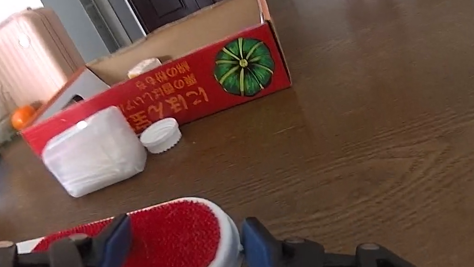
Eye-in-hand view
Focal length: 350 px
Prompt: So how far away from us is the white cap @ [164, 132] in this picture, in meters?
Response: approx. 0.329 meters

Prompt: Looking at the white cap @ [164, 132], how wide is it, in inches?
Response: approx. 1.5 inches

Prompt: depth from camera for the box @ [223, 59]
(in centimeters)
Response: approx. 31.3 centimeters

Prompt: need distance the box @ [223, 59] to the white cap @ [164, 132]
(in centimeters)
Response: approx. 8.9 centimeters

